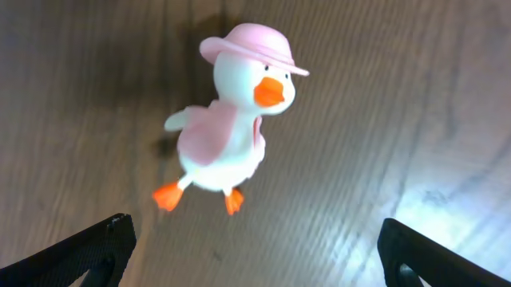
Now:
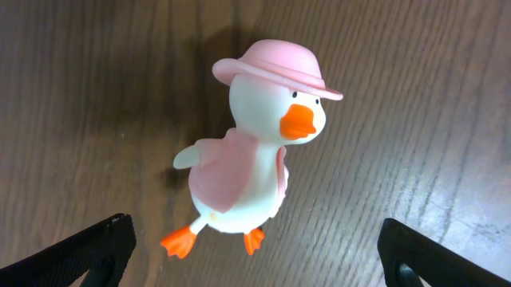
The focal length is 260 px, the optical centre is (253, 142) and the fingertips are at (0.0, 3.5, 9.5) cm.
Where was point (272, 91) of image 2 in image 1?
[248, 64]
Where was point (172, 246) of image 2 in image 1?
[162, 199]
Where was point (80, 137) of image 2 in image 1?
[81, 109]
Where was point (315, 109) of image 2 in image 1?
[285, 82]
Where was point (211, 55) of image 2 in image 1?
[201, 38]
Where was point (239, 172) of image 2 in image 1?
[220, 134]
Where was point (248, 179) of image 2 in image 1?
[228, 139]
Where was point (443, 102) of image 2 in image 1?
[399, 84]
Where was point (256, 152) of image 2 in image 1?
[235, 117]
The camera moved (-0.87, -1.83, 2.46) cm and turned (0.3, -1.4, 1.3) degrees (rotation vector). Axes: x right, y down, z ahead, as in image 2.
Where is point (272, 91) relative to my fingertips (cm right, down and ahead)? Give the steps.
Match in image 1: (248, 64)
Lens distortion: small
Without the rotation = (248, 64) rotated by (-0.3, 1.4, -1.3) degrees = (253, 66)
Disparity in y = 66 - 91 = -25 px
Pixels from centre = 66 - 142 = -76 px
Depth = (focal length · move down - pixels from centre · move ahead) / disparity = (260 · (-1.83) - (-76) · 2.46) / (-25) = (-475.8 - (-186.96)) / (-25) = -288.84 / (-25) = 11.6 cm
Right of the camera = (x - centre x) · depth / focal length = (272 - 253) · 11.6 / 260 = 0.8 cm
Down from the camera = (y - centre y) · depth / focal length = (91 - 142) · 11.6 / 260 = -2.3 cm
From the fingertips = (right, down, depth) - fingertips = (0.8, -2.3, 11.6) - (0.0, 3.5, 9.5) = (0.8, -5.8, 2.1) cm
Between the fingers? no
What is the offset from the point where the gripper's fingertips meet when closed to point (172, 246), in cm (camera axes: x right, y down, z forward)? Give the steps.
Match in image 1: (162, 199)
Lens distortion: small
Without the rotation = (162, 199) rotated by (-0.3, 1.4, -1.3) degrees = (170, 202)
Disparity in y = 202 - 246 = -44 px
Pixels from centre = 202 - 142 = 60 px
Depth = (focal length · move down - pixels from centre · move ahead) / disparity = (260 · (-1.83) - 60 · 2.46) / (-44) = (-475.8 - 147.6) / (-44) = -623.4 / (-44) = 14.2 cm
Right of the camera = (x - centre x) · depth / focal length = (172 - 253) · 14.2 / 260 = -4.4 cm
Down from the camera = (y - centre y) · depth / focal length = (246 - 142) · 14.2 / 260 = 5.7 cm
From the fingertips = (right, down, depth) - fingertips = (-4.4, 5.7, 14.2) - (0.0, 3.5, 9.5) = (-4.4, 2.2, 4.7) cm
Between the fingers? no
